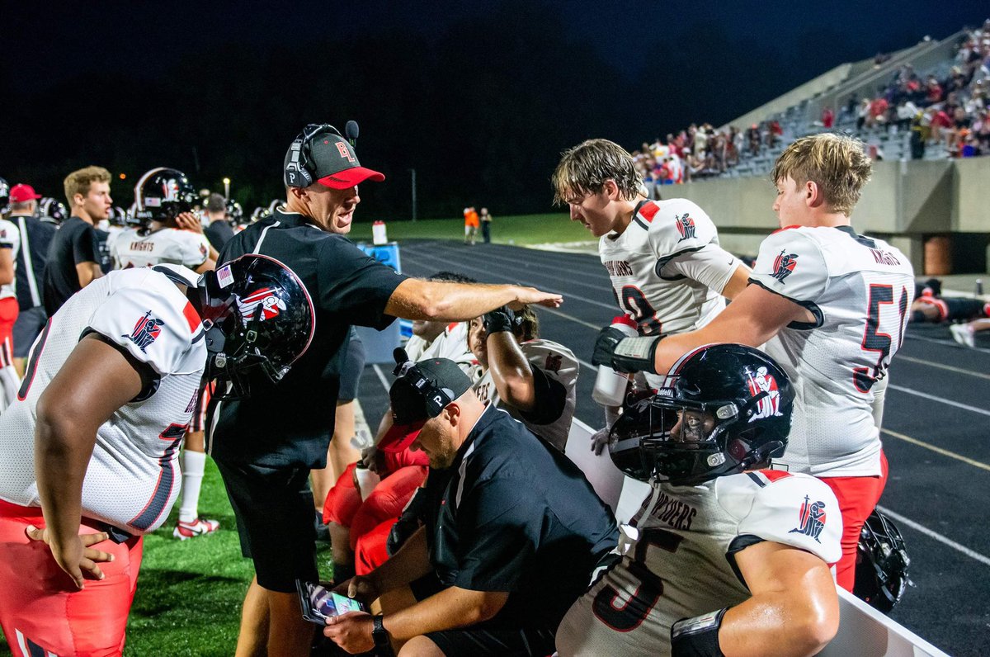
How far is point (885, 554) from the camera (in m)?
2.785
